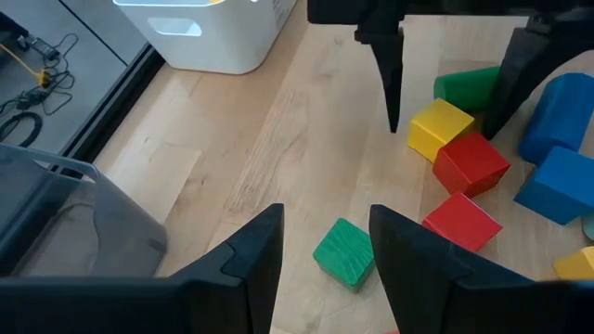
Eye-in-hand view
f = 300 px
1. Going left to right through the image, is the blue block seen at (555, 194) the first of the blue block seen at (555, 194) and the small green cube seen at (343, 253) you would count?
(a) yes
(b) no
(b)
2. After a 90-degree counterclockwise rotation of the image, is the small green cube seen at (343, 253) positioned below or above the blue block seen at (555, 194)?
(a) below
(b) above
(a)
